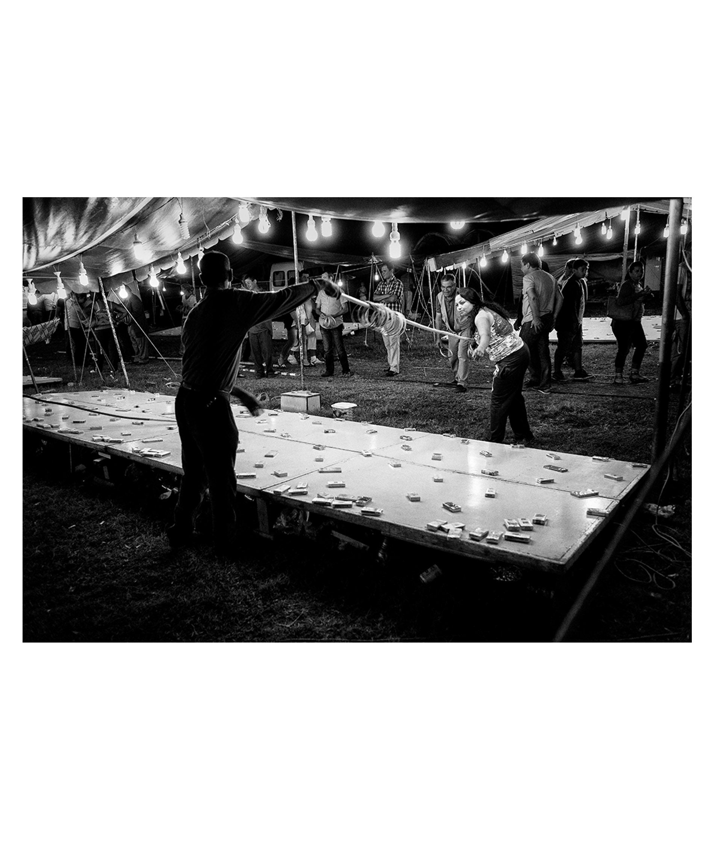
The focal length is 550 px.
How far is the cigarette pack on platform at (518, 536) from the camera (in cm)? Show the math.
Endpoints: (503, 536), (530, 538)
Actual span ≈ 11.5 cm
Span in the image = √((530 - 503)² + (538 - 536)²) = 27 px
Depth = focal length × actual span / span in the image = 550 × 11.5 / 27 = 234.3 cm
